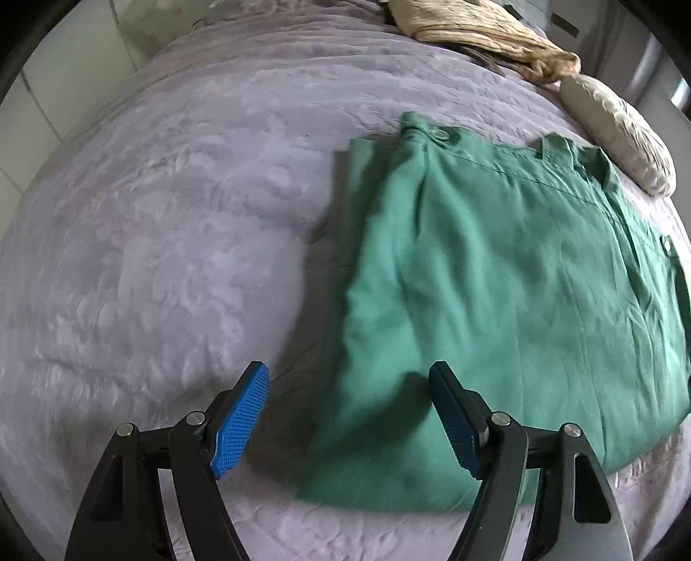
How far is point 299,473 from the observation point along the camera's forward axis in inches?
4.72

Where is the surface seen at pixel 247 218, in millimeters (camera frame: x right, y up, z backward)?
(-69, 52, -171)

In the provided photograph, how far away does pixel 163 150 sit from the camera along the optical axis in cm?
19.2

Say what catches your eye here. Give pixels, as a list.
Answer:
- cream pillow [622,133]

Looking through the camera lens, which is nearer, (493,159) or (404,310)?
(404,310)

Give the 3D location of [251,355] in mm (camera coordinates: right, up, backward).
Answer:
(-55, -36, -143)

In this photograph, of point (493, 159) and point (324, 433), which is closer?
point (324, 433)

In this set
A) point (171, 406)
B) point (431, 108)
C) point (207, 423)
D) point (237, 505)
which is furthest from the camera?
point (431, 108)

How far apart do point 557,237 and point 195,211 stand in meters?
0.281

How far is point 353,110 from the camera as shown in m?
0.222

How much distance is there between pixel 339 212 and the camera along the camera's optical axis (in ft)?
0.586

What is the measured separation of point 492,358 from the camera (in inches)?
5.24

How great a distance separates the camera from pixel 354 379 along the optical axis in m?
0.119

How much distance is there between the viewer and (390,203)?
0.156m

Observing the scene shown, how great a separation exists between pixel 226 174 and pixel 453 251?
7.02 inches

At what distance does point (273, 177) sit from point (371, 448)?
0.192 metres

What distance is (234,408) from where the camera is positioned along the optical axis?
0.083 meters

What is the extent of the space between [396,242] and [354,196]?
49mm
